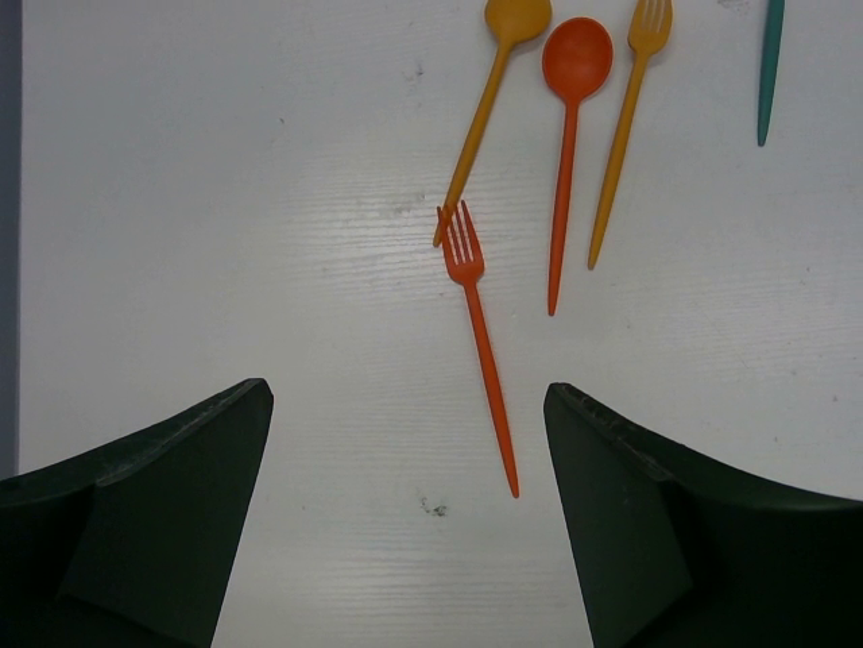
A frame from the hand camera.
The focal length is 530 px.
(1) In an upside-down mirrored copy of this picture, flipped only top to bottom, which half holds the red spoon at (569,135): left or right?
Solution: right
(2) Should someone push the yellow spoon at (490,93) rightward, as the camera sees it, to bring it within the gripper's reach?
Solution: no
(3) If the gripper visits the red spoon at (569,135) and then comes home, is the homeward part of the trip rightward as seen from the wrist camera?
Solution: no
